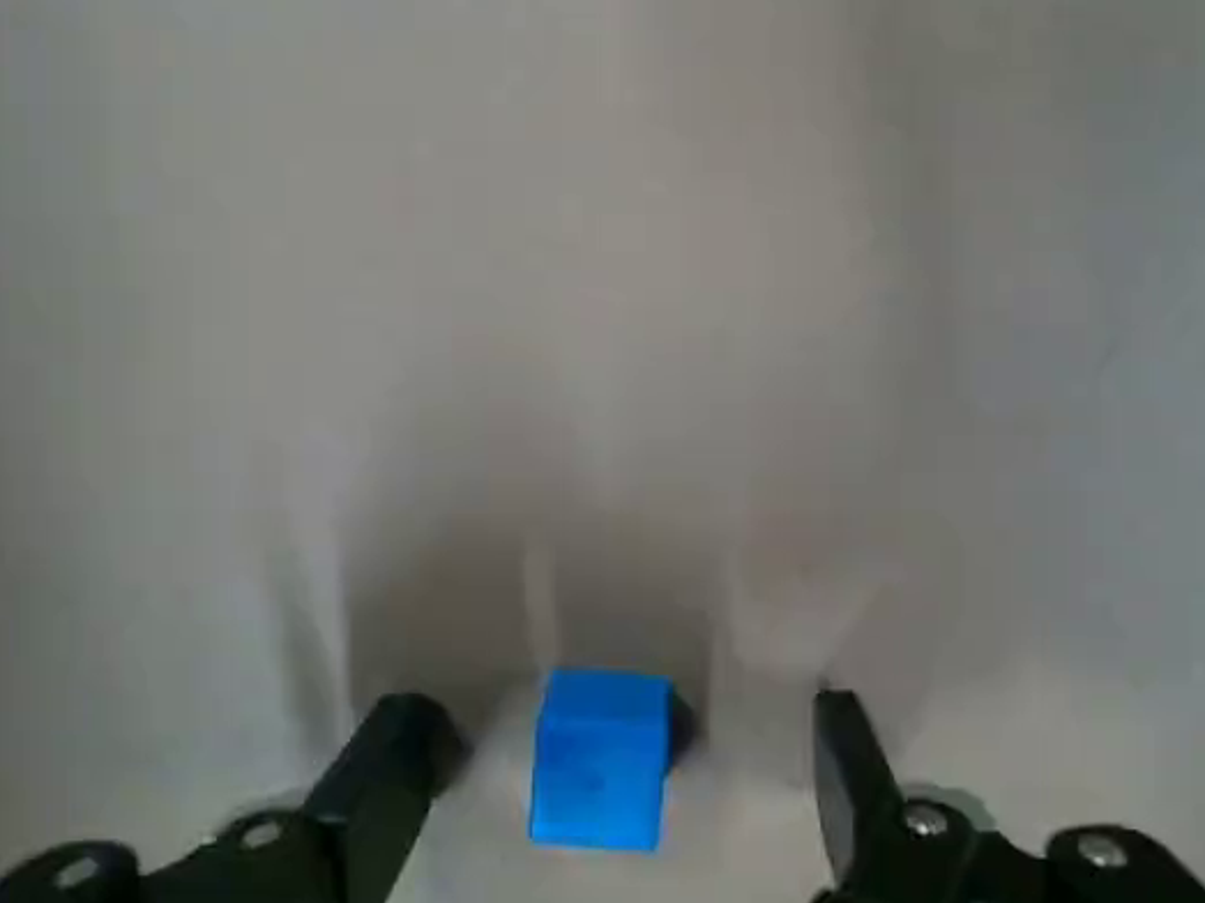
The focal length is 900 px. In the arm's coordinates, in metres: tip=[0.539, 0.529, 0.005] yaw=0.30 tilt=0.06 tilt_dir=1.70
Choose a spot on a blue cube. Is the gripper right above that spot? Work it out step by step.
Blue cube: at (602, 761)
Going straight down, the gripper lands at: (626, 714)
Error right in the picture ≈ -0.002 m
Error up in the picture ≈ 0.004 m
Picture right, in the arm's axes = (cos(yaw), sin(yaw)) = (cos(0.30), sin(0.30)) = (0.955, 0.296)
Picture up, in the arm's axes = (-sin(yaw), cos(yaw)) = (-0.296, 0.955)
Move = error right · picture right + error up · picture up = -0.002 · (0.955, 0.296) + 0.004 · (-0.296, 0.955) = (-0.003, 0.003) m
Target = tip + move = (0.539, 0.529) + (-0.003, 0.003) = (0.536, 0.532) m
Distance to move = √((-0.003)² + 0.003²) = 0.004 m
Lined up (within 0.02 m)? 0.004 < 0.02, so yes
